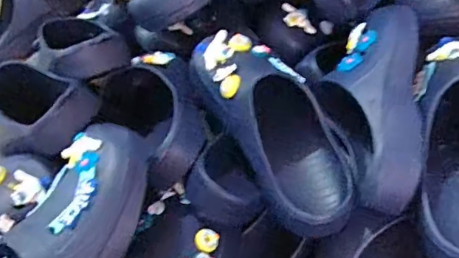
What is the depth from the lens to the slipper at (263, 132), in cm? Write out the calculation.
Edge pixels: (217, 32), (340, 229)
Actual size parallel to the image plane ≈ 24.2 cm
Size in the image = √((340 − 217)² + (229 − 32)²) = 232 px
Focal length ≈ 480 px
Distance from the camera = focal length × actual size / size in the image = 480 × 24.2 / 232 = 50.1 cm
